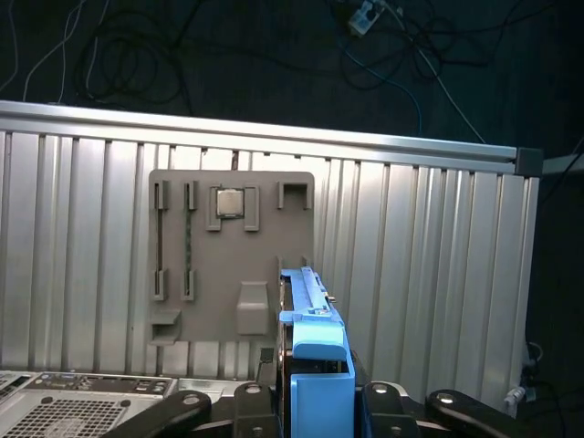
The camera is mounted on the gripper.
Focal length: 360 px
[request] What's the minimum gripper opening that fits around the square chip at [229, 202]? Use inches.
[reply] About 1.3 inches.
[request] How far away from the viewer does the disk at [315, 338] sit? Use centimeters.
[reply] Close to 11.4 centimeters.
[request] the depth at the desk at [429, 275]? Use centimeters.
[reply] Around 48.5 centimeters.
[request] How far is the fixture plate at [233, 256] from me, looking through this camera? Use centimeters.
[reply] That's 45.7 centimeters.
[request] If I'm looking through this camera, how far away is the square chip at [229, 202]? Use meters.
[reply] Around 0.446 meters.
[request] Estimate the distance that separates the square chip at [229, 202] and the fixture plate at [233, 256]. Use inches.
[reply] 2.7 inches
